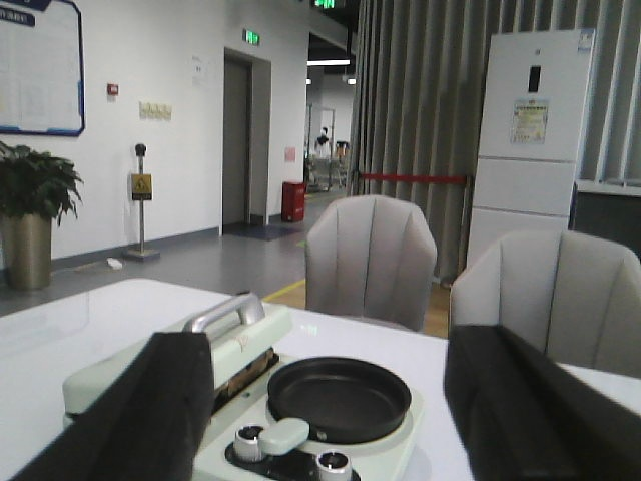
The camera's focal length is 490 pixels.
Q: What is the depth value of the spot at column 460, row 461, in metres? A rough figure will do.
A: 0.56 m
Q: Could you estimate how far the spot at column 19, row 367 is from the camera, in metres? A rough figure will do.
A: 0.74 m
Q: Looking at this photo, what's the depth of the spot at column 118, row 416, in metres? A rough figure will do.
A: 0.08 m
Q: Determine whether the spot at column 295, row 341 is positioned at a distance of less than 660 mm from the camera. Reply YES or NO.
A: NO
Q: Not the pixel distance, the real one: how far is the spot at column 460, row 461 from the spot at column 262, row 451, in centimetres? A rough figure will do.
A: 24 cm
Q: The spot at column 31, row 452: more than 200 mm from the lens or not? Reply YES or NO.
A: YES
